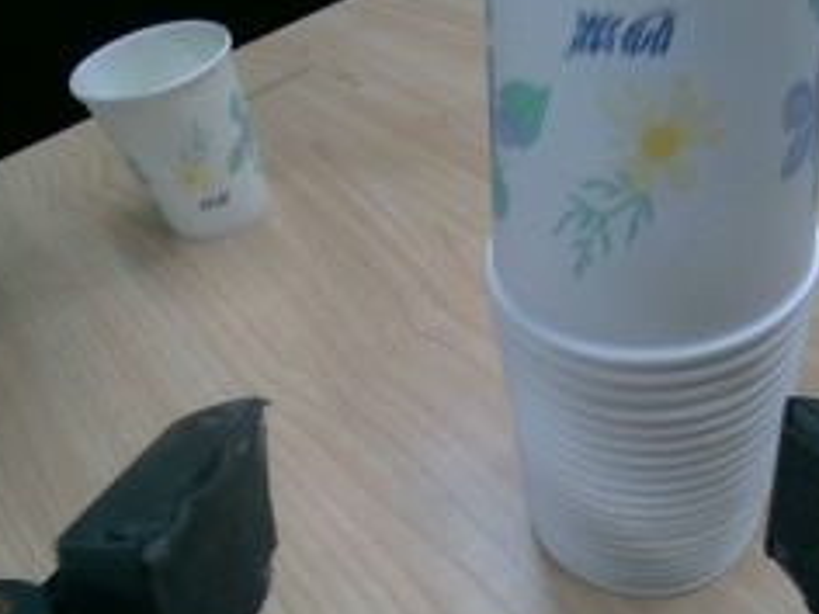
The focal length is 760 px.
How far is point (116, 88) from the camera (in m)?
0.35
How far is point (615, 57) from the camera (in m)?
0.12
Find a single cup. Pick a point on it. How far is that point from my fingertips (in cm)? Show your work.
Where the fingertips would meet: pixel (519, 463), depth ≈ 11.2 cm
Single cup: pixel (182, 130), depth ≈ 32.7 cm
Ahead = object depth − fingertip depth = 32.7 − 11.2 = 21.5 cm
Right of the fingertips ≈ -12.9 cm
Down from the fingertips ≈ -12.9 cm
Total distance = √(ahead² + right² + down²) = √(21.5² + (-12.9)² + (-12.9)²) = 28.2 cm
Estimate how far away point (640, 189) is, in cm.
12.7
